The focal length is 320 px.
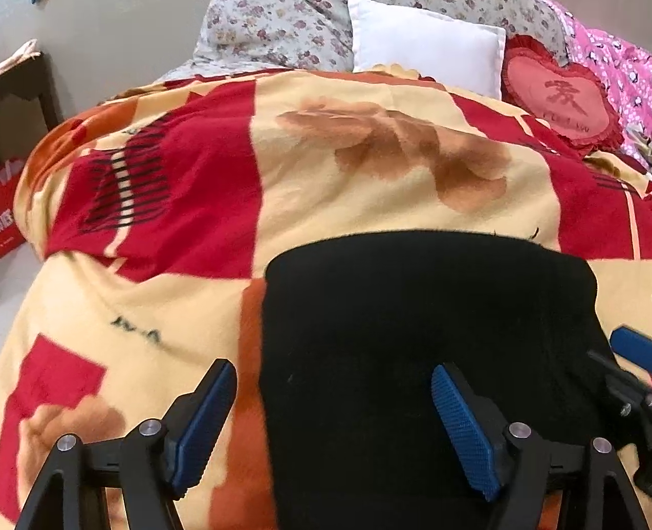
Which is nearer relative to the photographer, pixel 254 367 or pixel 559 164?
pixel 254 367

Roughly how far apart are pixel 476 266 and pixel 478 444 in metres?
0.091

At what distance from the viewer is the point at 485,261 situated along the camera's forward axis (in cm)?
14.1

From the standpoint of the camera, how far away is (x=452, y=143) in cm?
22.3

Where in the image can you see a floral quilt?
(337, 10)

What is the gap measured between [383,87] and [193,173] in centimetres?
24.7

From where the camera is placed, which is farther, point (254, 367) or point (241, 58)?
point (241, 58)

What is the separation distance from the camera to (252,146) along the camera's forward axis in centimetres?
22.9

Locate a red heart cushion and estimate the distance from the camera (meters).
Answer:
(562,97), 0.562 meters

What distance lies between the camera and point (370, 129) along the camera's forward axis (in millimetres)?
224

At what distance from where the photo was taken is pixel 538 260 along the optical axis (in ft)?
0.474

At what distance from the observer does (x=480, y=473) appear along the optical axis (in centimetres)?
6.2

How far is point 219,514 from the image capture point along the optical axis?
0.353 ft

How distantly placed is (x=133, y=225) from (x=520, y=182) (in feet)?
1.062

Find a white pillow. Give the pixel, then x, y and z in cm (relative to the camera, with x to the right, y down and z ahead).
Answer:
[429,41], at (22.7, -51.4, 55.7)

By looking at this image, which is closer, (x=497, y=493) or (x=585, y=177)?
(x=497, y=493)

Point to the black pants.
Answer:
[413,363]

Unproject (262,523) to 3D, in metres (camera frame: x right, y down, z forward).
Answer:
(-0.030, 0.117, 0.107)

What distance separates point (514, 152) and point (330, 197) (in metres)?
0.165

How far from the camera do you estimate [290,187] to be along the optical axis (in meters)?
0.230

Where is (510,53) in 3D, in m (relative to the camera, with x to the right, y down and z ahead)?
(0.498, -0.598, 0.613)
